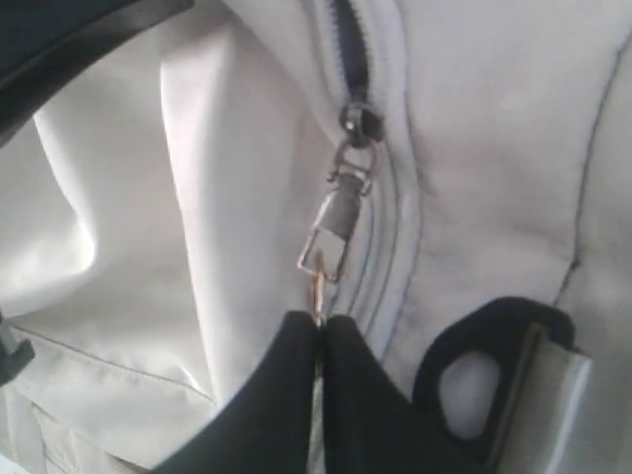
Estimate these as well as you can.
<question>Which one's nearer, the spot at pixel (368, 427) or the spot at pixel (37, 368)?</question>
<answer>the spot at pixel (368, 427)</answer>
<question>Which one's nearer, the spot at pixel (323, 344) or the spot at pixel (270, 418)?</question>
<answer>the spot at pixel (270, 418)</answer>
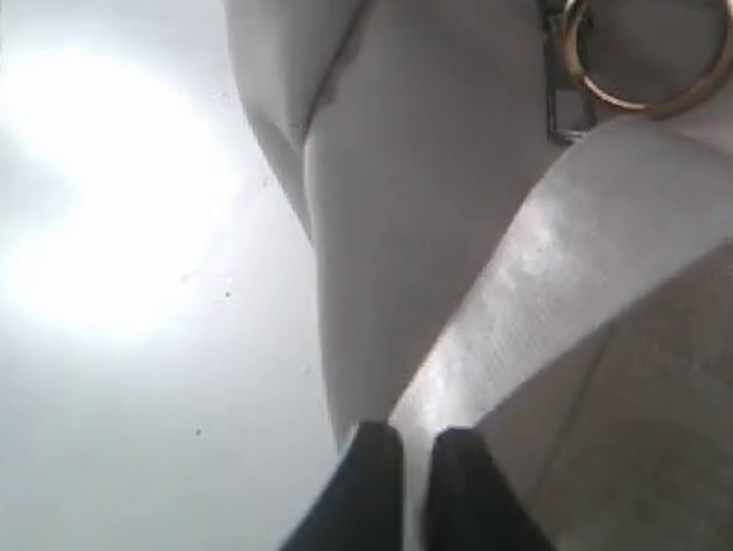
<question>Which one's nearer, the spot at pixel (326, 432) or the spot at pixel (24, 17)?</question>
<answer>the spot at pixel (326, 432)</answer>
<question>Which one's nearer, the spot at pixel (286, 487) or the spot at pixel (168, 441)?</question>
<answer>the spot at pixel (286, 487)</answer>
